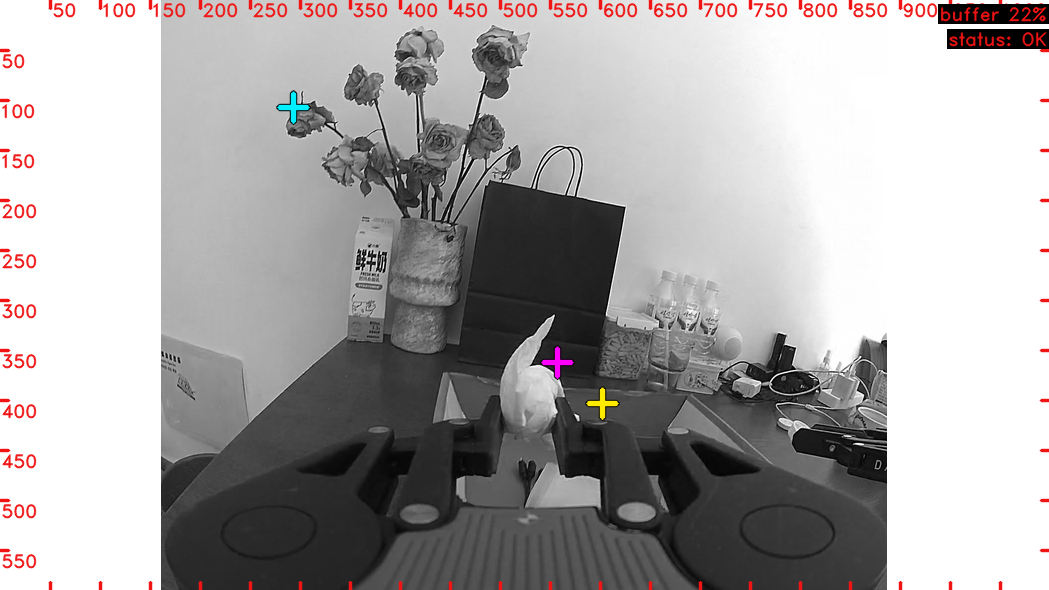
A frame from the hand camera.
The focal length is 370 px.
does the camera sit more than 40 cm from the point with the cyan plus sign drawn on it yes
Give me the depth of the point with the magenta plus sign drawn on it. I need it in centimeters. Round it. approx. 67 cm
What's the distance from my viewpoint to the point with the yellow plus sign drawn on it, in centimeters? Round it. approx. 45 cm
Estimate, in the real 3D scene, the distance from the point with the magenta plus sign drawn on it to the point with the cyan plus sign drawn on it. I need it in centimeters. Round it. approx. 81 cm
